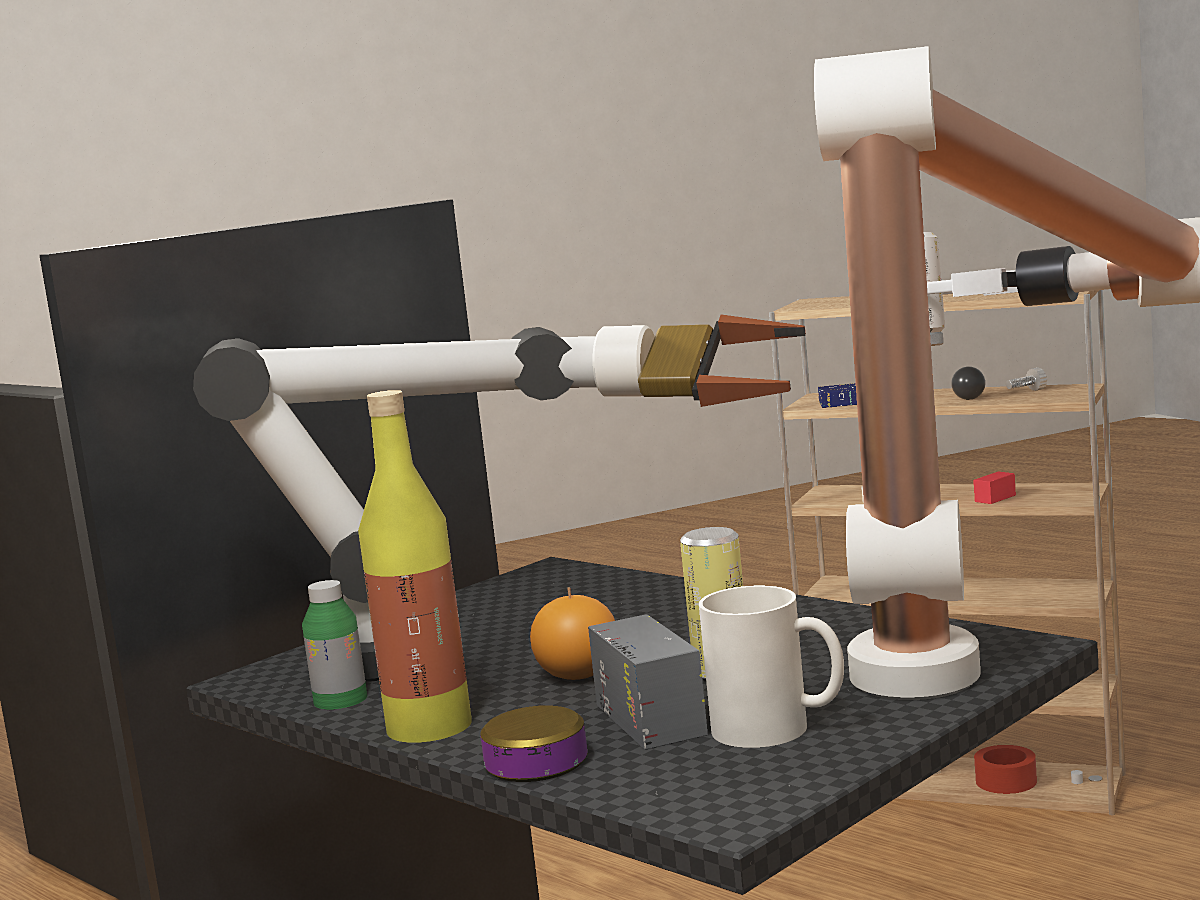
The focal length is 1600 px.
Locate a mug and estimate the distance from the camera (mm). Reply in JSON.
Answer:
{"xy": [760, 665], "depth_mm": 1281}

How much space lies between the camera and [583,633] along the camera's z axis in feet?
4.814

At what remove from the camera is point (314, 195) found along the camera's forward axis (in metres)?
4.701

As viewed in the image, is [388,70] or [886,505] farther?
[388,70]

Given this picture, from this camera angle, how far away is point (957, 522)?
1.344 m

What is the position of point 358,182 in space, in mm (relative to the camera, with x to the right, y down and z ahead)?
(-715, -792, 4742)

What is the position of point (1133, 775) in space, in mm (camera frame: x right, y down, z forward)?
(958, 584, 2876)

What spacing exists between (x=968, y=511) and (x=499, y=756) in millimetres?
1612

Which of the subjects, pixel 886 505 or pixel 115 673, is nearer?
pixel 886 505

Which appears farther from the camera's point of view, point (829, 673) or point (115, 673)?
point (115, 673)

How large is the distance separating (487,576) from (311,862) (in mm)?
412

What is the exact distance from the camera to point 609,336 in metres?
1.652

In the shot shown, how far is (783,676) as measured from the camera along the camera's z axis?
4.230ft

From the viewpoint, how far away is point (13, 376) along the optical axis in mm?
4470

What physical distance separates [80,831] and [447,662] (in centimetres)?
175.6

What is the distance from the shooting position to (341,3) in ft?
15.259

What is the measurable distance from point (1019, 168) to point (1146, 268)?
23.8cm

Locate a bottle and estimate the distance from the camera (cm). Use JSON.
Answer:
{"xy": [333, 648], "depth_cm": 148.5}

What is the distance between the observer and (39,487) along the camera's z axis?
2688 millimetres
